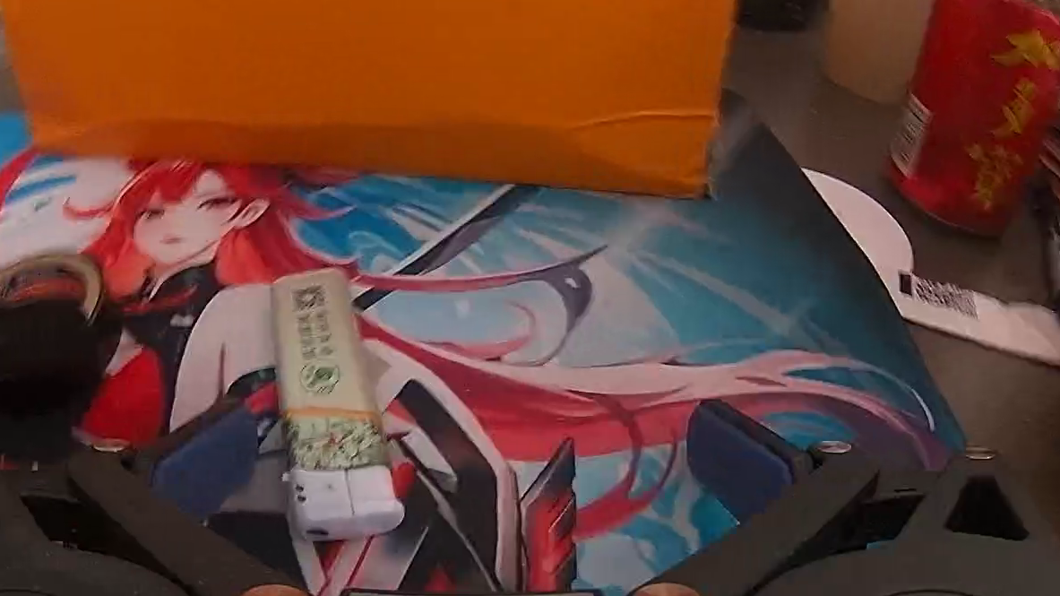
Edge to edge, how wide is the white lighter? 2.2 cm, roughly.
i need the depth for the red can Approximately 17.0 cm.
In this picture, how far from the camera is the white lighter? About 13.9 cm.
